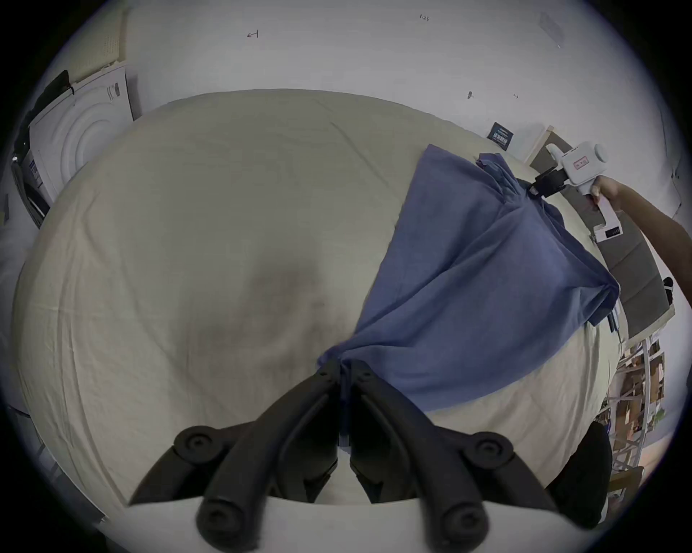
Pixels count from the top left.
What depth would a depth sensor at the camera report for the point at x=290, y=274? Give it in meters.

0.147

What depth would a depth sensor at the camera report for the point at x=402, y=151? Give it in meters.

0.292

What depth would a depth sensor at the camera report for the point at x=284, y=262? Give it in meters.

0.149

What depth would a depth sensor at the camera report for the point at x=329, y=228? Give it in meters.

0.172

